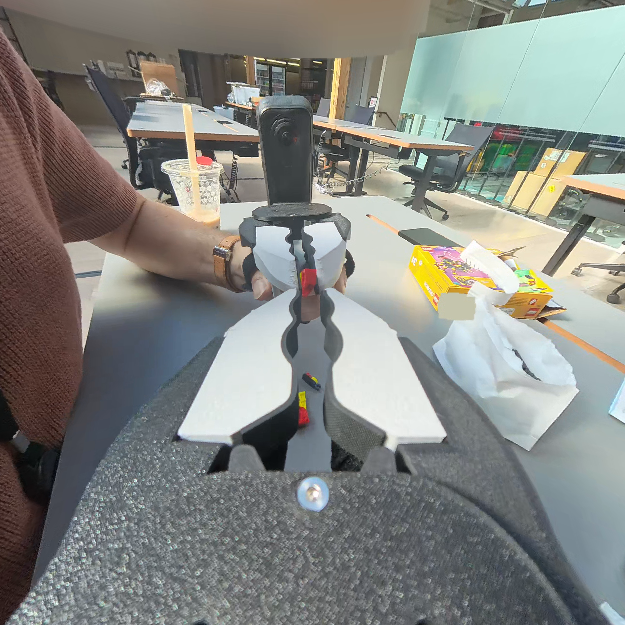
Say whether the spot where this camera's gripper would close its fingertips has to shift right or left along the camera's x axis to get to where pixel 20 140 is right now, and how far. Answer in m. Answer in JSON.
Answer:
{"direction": "left", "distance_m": 0.216}

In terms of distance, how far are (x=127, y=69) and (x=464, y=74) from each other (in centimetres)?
586.6

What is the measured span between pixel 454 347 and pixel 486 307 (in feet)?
0.19

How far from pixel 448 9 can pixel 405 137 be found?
2.91 m

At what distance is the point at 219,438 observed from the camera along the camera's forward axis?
0.204 ft

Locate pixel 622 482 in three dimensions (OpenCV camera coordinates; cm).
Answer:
(26.3, 14.4, 22.2)

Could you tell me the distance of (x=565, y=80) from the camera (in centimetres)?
276.9

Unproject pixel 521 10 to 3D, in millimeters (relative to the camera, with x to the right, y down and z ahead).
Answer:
(2365, -3418, 2965)

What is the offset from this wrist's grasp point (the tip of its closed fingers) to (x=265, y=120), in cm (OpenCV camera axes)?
(-3.6, -14.0, 6.2)

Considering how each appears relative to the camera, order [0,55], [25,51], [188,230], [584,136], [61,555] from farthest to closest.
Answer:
[25,51] → [584,136] → [188,230] → [0,55] → [61,555]

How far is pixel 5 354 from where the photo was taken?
169 mm

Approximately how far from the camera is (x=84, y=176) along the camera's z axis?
26.9 cm

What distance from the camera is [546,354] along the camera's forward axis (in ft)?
0.76

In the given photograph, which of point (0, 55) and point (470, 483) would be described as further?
point (0, 55)

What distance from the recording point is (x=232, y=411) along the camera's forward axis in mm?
68

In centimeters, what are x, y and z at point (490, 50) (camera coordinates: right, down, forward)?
(224.1, -328.9, 329.8)

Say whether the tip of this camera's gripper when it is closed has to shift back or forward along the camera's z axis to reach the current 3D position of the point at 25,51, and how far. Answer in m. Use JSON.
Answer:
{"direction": "forward", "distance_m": 3.802}

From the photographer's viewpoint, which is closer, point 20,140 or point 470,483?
point 470,483

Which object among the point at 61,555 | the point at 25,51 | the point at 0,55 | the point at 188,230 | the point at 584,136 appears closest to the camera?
the point at 61,555

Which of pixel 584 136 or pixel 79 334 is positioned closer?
pixel 79 334

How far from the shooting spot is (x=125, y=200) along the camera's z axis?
31.5 centimetres

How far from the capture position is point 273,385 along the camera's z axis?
0.07 meters

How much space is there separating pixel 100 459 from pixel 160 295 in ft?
0.72

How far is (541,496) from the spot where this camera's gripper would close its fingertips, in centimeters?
25.1

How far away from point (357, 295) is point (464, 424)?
350 millimetres

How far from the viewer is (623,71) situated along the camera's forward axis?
2423 millimetres

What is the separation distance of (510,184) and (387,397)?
15.591 feet
